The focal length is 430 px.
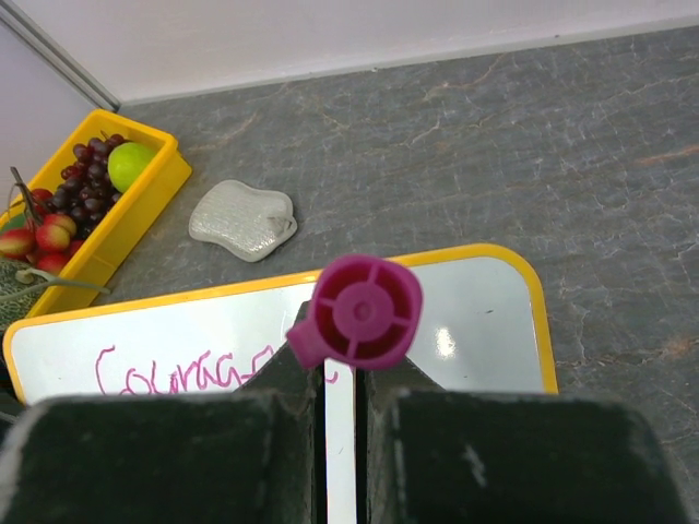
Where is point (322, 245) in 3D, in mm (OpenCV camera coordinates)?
(-27, -19, 468)

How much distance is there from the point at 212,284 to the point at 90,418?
19.30 inches

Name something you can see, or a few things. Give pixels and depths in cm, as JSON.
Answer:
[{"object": "magenta marker", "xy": [360, 311], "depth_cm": 6.6}, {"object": "yellow plastic fruit tray", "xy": [122, 224], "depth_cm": 55.4}]

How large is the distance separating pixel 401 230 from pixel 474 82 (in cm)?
20.9

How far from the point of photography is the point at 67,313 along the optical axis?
281mm

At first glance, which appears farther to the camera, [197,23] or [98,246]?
[197,23]

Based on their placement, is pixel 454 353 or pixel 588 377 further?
pixel 588 377

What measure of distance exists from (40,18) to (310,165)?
0.558 m

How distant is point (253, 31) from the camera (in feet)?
1.983

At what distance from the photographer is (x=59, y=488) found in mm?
30

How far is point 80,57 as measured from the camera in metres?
0.753

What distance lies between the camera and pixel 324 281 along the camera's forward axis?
0.214 feet

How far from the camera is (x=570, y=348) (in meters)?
0.332

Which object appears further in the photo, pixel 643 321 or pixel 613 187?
pixel 613 187

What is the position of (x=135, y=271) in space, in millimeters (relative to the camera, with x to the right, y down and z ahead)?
(-282, 12, 566)

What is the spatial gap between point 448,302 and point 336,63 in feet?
1.659

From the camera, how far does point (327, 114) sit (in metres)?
0.566

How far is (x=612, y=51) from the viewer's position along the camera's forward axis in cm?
44.5
